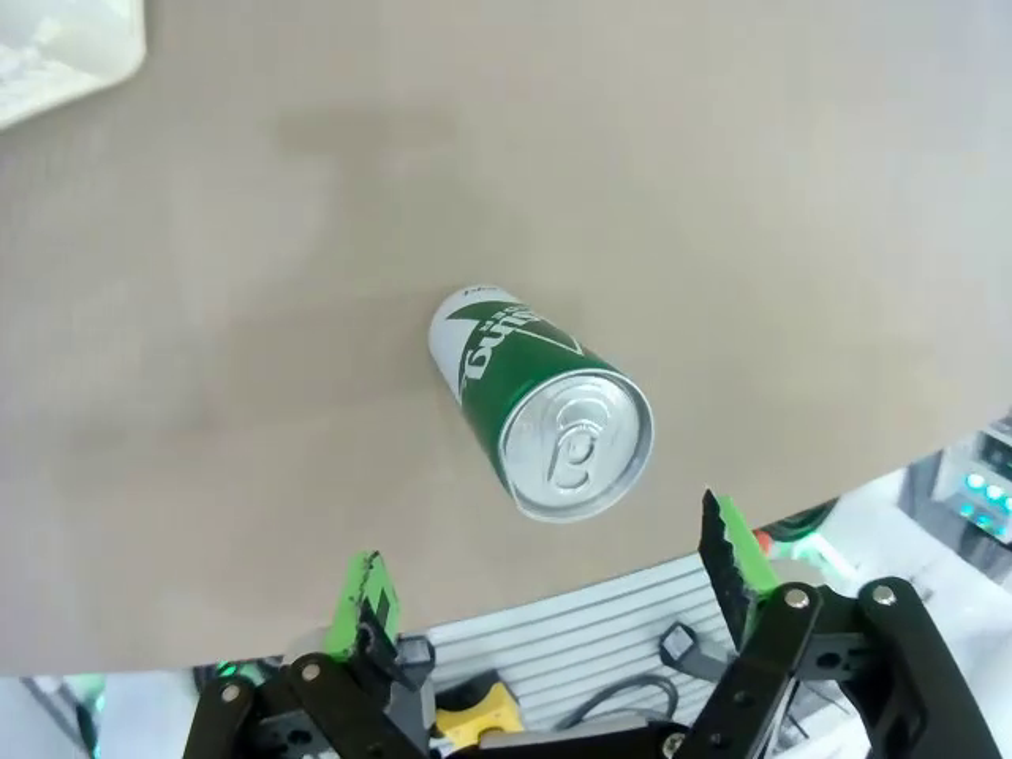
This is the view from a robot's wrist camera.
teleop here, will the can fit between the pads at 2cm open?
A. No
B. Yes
A.
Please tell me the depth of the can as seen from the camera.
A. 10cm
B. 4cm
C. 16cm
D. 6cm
C.
